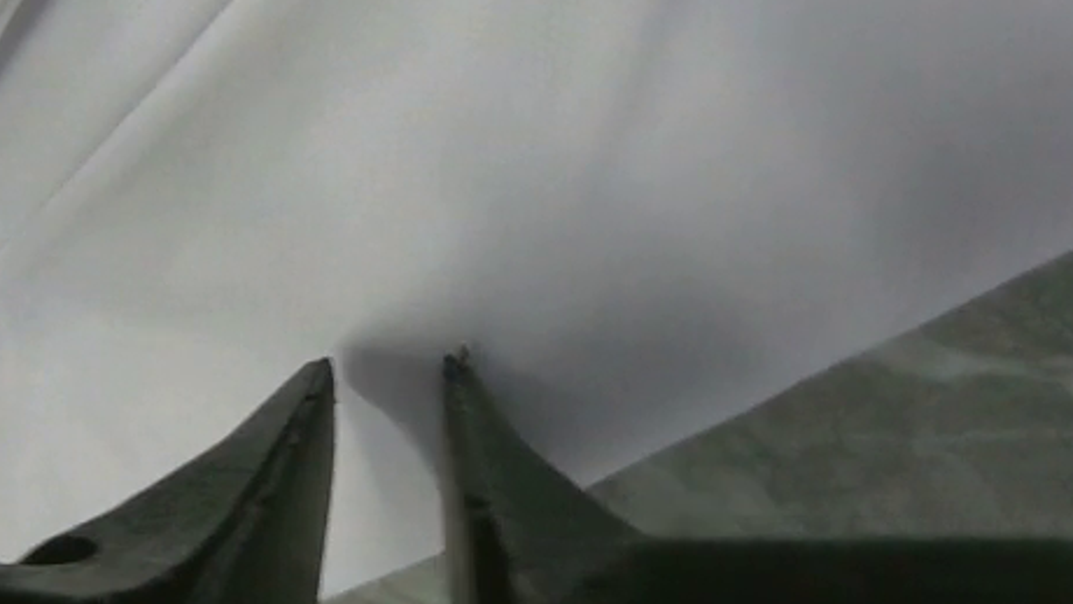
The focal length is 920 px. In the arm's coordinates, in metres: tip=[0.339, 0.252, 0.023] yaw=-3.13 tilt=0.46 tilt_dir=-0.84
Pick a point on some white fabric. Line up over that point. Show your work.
White fabric: at (644, 59)
Spot straight below the gripper: (398, 361)
Gap right in the picture ~ 0.034 m
Gap up in the picture ~ 0.056 m
Picture right, in the arm's axes = (cos(yaw), sin(yaw)) = (cos(-3.13), sin(-3.13)) = (-1.000, -0.012)
Picture up, in the arm's axes = (-sin(yaw), cos(yaw)) = (0.012, -1.000)
Move = gap right * picture right + gap up * picture up = 0.034 * (-1.000, -0.012) + 0.056 * (0.012, -1.000) = (-0.033, -0.056) m
New position = tip + move = (0.339, 0.252) + (-0.033, -0.056) = (0.306, 0.196) m
Distance to move = sqrt((-0.033)**2 + (-0.056)**2) = 0.065 m
Lined up before moving (within 0.02 m)? 0.065 >= 0.02, so no
